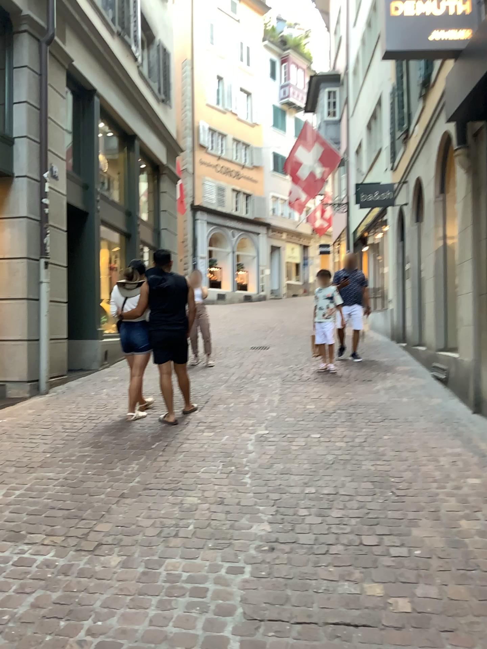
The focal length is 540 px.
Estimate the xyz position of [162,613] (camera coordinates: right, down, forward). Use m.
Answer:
(-0.32, 1.17, 2.13)

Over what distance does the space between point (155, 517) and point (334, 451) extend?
1584mm

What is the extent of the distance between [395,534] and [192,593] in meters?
1.08

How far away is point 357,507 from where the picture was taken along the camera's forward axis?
3.06 meters

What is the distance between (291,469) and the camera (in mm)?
3693

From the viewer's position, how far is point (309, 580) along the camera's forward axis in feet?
7.68

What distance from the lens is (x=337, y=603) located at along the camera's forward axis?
85.7 inches

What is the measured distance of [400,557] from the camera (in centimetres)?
250

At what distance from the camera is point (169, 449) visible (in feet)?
13.8

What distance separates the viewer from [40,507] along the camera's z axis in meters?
3.15

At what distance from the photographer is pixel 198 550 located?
2.61 metres

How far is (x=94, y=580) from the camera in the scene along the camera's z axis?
2.37 m

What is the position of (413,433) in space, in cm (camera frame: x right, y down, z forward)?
(140, 95, 441)

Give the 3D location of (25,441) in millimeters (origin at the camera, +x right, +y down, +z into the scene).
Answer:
(-1767, 1008, 4398)

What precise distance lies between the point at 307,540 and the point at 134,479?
53.2 inches
